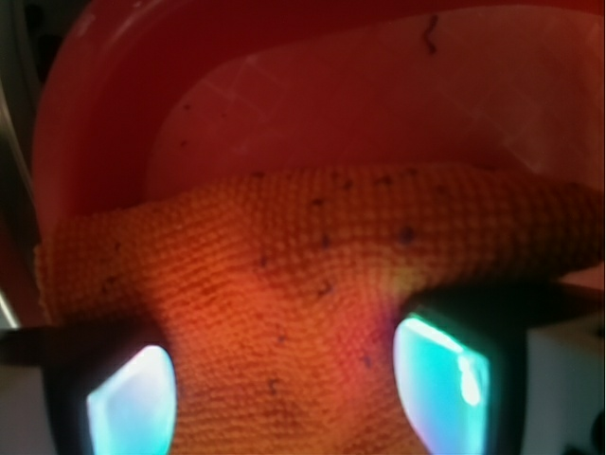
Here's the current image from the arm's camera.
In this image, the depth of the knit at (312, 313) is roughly 6.2cm.
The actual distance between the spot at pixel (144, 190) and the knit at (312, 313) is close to 4.6cm.
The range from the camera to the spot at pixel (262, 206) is 6.1cm.
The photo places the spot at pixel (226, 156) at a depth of 6.5cm.
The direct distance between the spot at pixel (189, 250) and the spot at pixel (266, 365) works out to 2.9cm.
